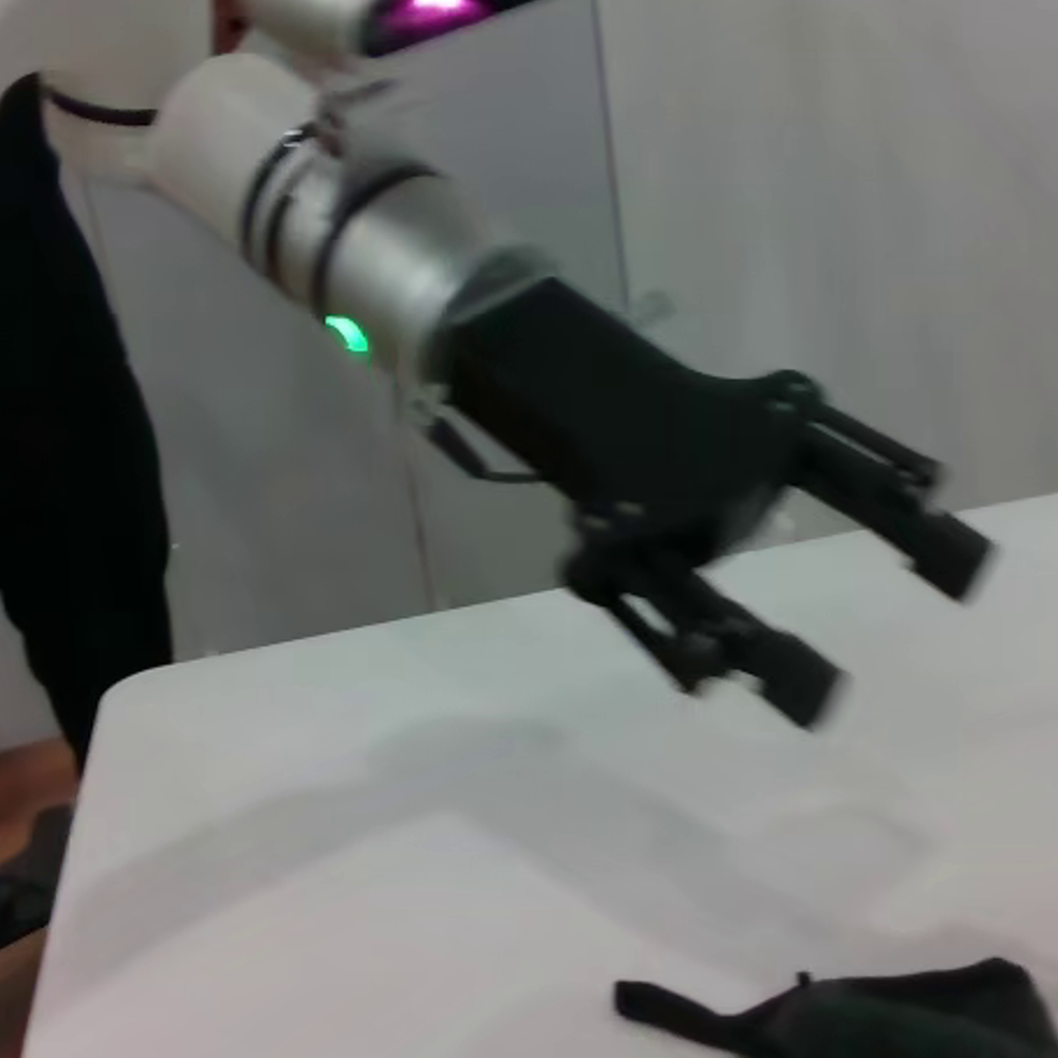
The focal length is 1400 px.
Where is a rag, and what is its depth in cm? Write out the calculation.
Location: (866, 1017)
Endpoints: (615, 1008), (1047, 1008)
Span in the image = 1047 - 615 = 432 px
True span ~ 12.8 cm
Distance from the camera = focal length * true span / span in the image = 1400 * 12.8 / 432 = 41.5 cm
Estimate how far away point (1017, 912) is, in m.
0.474
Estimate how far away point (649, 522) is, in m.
0.378
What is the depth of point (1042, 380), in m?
1.112
